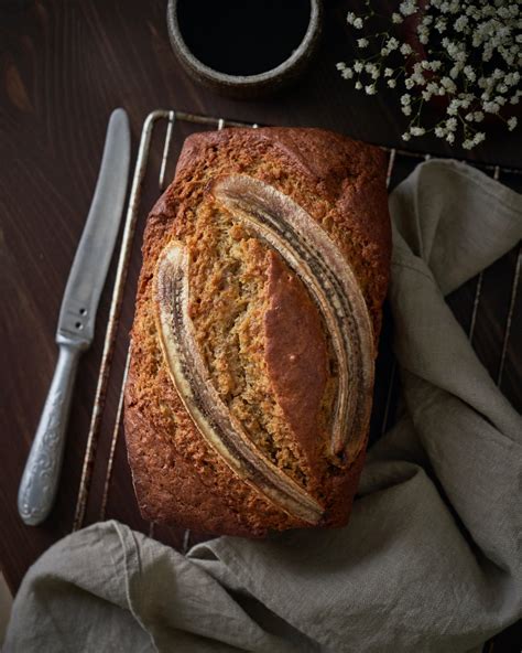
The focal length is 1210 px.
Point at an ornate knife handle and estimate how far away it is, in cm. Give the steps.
Pixel: (49, 440)
Opposite edges: (29, 524), (71, 343)
Size in pixels = sqrt((71 - 29)^2 + (524 - 343)^2) = 186 px
Physical size ≈ 11.1 cm
Depth = focal length * physical size / size in pixels = 1210 * 11.1 / 186 = 72.2 cm
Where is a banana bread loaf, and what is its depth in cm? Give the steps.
Pixel: (257, 333)
Opposite edges: (227, 532), (286, 128)
Size in pixels = sqrt((286 - 227)^2 + (532 - 128)^2) = 408 px
Physical size ≈ 21.1 cm
Depth = focal length * physical size / size in pixels = 1210 * 21.1 / 408 = 62.6 cm
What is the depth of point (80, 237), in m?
0.734
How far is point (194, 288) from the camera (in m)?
0.623
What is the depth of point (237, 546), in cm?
67.6
